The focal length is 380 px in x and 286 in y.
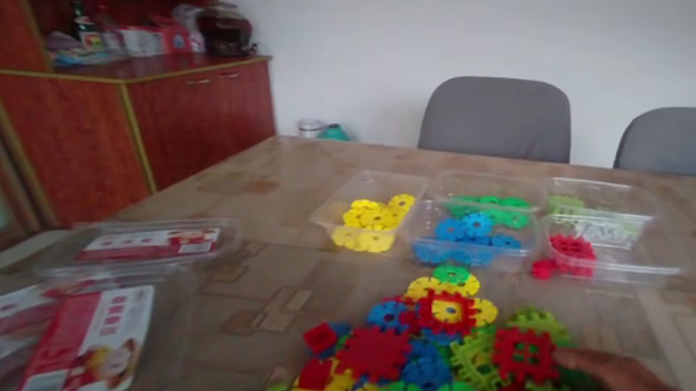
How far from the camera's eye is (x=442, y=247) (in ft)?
1.589

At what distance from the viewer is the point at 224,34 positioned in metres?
1.744

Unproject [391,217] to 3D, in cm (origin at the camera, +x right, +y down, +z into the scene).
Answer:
(5.8, 3.9, 52.6)

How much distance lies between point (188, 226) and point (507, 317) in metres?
0.397

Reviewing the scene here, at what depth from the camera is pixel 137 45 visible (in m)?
1.629

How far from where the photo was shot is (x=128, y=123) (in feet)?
4.675

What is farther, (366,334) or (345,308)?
(345,308)

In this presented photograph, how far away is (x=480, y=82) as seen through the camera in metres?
0.907

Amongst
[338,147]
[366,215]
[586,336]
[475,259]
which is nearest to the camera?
[586,336]

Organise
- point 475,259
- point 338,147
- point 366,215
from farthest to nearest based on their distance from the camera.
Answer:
point 338,147 > point 366,215 > point 475,259

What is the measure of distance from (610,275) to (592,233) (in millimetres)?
81

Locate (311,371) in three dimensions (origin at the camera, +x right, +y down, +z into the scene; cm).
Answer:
(-2.0, 17.4, 35.6)

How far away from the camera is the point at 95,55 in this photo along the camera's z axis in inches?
61.77

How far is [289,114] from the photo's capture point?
2.077 m

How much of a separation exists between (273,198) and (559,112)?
28.84 inches

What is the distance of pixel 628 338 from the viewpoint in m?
0.344

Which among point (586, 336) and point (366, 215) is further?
point (366, 215)

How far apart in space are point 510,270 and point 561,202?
0.186 metres

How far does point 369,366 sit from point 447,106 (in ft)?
2.693

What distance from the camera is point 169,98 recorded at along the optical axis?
1.476 meters

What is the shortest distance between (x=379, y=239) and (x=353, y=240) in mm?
30

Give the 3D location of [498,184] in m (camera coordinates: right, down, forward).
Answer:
(0.245, -0.017, 0.609)

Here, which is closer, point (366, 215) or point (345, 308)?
point (345, 308)
